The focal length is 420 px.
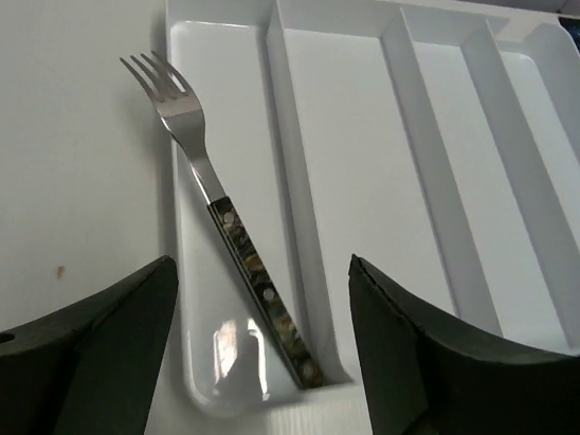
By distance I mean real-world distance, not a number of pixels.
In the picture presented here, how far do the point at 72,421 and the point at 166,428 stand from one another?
0.15 metres

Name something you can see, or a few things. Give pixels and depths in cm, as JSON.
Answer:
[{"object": "white tray", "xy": [396, 25], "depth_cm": 33.4}, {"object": "dark-handled fork", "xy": [217, 204], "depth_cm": 22.3}]

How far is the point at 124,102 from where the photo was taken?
0.875ft

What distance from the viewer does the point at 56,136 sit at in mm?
246

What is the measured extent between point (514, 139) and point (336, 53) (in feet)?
0.51

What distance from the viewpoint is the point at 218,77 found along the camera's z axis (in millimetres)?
290

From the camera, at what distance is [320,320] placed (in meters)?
0.22

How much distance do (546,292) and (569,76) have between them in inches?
7.88

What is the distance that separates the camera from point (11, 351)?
63 mm

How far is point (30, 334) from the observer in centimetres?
7.7

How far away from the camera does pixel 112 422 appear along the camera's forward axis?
92 millimetres

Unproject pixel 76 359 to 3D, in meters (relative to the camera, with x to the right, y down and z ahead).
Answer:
(-0.039, 0.026, 0.075)

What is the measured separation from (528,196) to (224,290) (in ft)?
0.77

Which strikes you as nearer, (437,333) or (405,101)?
(437,333)

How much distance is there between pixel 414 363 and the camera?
8.0cm

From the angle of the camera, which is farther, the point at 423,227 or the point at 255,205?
the point at 423,227

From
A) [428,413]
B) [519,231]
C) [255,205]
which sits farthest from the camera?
[519,231]

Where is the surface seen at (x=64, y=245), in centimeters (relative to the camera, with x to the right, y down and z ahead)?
(-12.4, 1.5, 22.3)
